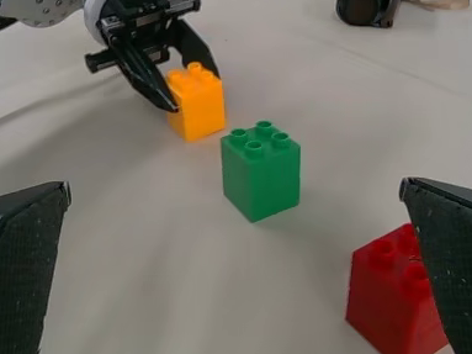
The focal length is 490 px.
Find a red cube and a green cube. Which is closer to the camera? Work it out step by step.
Red cube: at (392, 312), depth ~ 16.9 cm
Green cube: at (261, 158), depth ~ 24.2 cm
Compare the depths: 16.9 < 24.2
Closer: red cube
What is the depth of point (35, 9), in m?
0.378
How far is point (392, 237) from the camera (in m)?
0.180
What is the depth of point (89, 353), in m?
0.193
